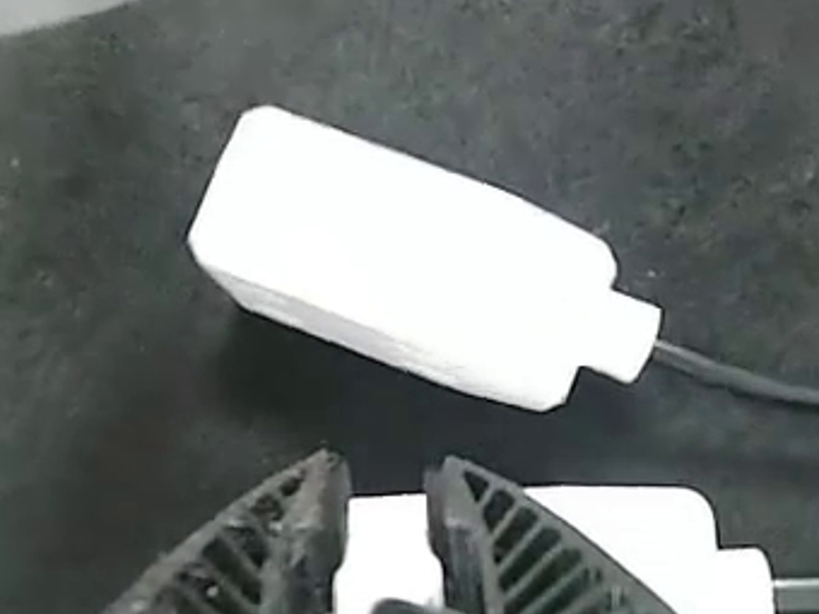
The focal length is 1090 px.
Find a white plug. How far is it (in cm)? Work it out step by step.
Position in the image: (401, 258)
Edge pixels: (208, 188), (648, 353)
Apparent size = √((648 - 208)² + (353 - 188)²) = 470 px
Actual size ≈ 5.5 cm
Distance = focal length · actual size / apparent size = 1090 · 5.5 / 470 = 12.8 cm
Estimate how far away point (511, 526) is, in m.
0.117
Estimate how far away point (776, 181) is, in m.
0.154
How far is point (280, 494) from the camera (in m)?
0.122
